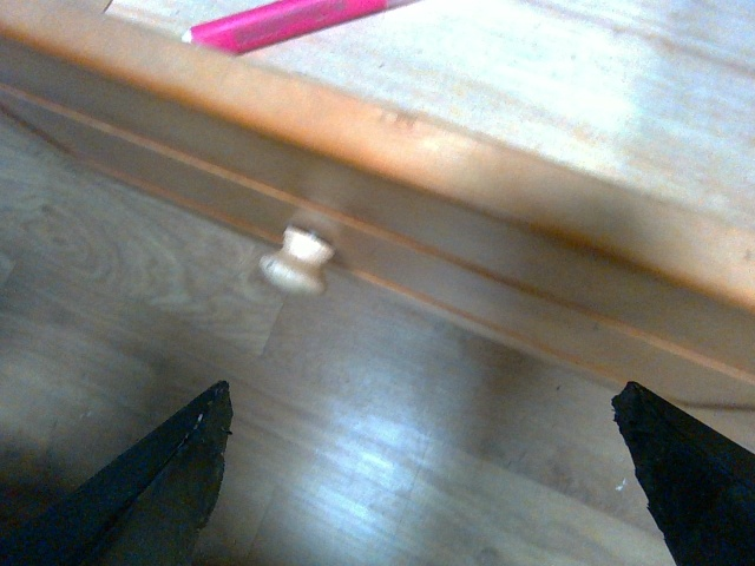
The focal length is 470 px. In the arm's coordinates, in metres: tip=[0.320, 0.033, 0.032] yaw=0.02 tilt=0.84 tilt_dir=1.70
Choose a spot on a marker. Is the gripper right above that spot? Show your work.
Marker: pixel (289, 20)
Where the gripper would land: (428, 428)
Gap right in the image ≈ -0.059 m
Gap up in the image ≈ 0.175 m
Image right, in the arm's axes = (cos(yaw), sin(yaw)) = (cos(0.02), sin(0.02)) = (1.000, 0.020)
Image up, in the arm's axes = (-sin(yaw), cos(yaw)) = (-0.020, 1.000)
Move = gap right × image right + gap up × image up = -0.059 × (1.000, 0.020) + 0.175 × (-0.020, 1.000) = (-0.062, 0.174) m
Goal = tip + move = (0.320, 0.033) + (-0.062, 0.174) = (0.258, 0.207) m
Length of the move = √((-0.062)² + 0.174²) = 0.185 m
Lined up (within 0.02 m)? 0.185 ≥ 0.02, so no
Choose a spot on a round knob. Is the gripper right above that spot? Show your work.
Round knob: pixel (296, 261)
Where the gripper would land: (428, 428)
Gap right in the image ≈ -0.041 m
Gap up in the image ≈ 0.048 m
Image right, in the arm's axes = (cos(yaw), sin(yaw)) = (cos(0.02), sin(0.02)) = (1.000, 0.020)
Image up, in the arm's axes = (-sin(yaw), cos(yaw)) = (-0.020, 1.000)
Move = gap right × image right + gap up × image up = -0.041 × (1.000, 0.020) + 0.048 × (-0.020, 1.000) = (-0.042, 0.047) m
Goal = tip + move = (0.320, 0.033) + (-0.042, 0.047) = (0.278, 0.080) m
Length of the move = √((-0.042)² + 0.047²) = 0.063 m
Lined up (within 0.02 m)? 0.063 ≥ 0.02, so no
